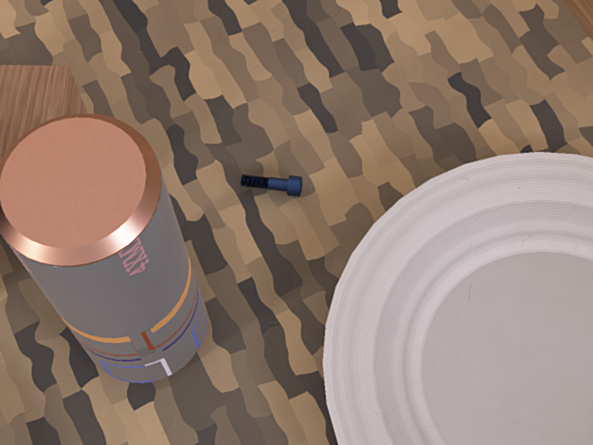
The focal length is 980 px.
the bolt near (274, 184) / the can near (104, 243) distance (m): 0.158
the point at (448, 285) z-depth (m): 0.419
true distance the point at (448, 285) to the point at (132, 144) (m): 0.171
farther one between the can near (104, 243) and the bolt near (274, 184): bolt
